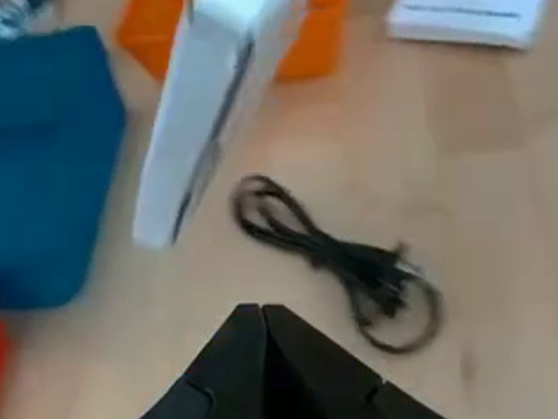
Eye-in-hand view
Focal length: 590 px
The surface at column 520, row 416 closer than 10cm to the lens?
No
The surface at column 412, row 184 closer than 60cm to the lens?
Yes
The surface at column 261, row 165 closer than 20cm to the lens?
No
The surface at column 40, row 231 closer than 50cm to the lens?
Yes
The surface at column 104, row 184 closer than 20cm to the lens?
No
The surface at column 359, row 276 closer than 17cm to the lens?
No
